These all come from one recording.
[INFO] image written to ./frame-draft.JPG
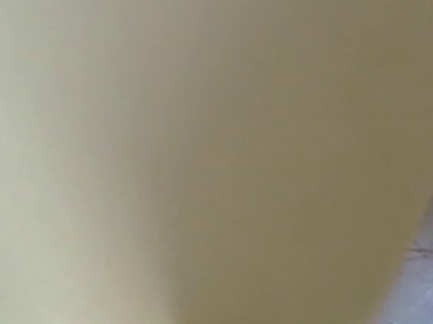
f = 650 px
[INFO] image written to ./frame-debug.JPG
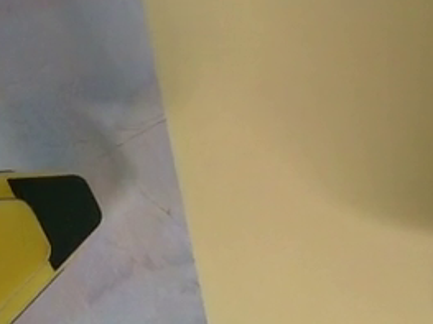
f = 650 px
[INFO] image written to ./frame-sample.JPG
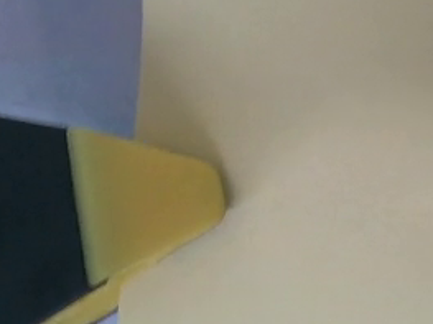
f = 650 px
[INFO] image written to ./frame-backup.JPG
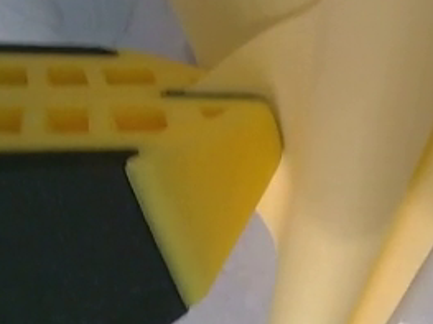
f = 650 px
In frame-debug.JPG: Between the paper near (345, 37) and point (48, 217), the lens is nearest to the paper near (345, 37).
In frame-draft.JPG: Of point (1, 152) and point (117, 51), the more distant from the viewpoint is point (1, 152).
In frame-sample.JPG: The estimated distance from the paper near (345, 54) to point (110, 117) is one hundred fourteen millimetres.
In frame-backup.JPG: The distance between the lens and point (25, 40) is two hundred fifteen millimetres.
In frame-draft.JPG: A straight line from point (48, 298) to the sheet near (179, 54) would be seventy-one millimetres long.
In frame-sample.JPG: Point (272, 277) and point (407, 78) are eighty millimetres apart.
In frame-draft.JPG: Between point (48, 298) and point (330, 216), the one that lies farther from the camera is point (48, 298).
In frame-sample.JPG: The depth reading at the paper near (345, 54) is one hundred sixty-seven millimetres.
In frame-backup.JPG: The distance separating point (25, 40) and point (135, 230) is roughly one hundred twenty-two millimetres.
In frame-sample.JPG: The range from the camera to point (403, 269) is one hundred sixty-four millimetres.
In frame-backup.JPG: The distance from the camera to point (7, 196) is one hundred four millimetres.
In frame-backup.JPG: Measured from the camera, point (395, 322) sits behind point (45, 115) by twenty-one millimetres.
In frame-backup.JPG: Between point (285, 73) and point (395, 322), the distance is sixty millimetres.
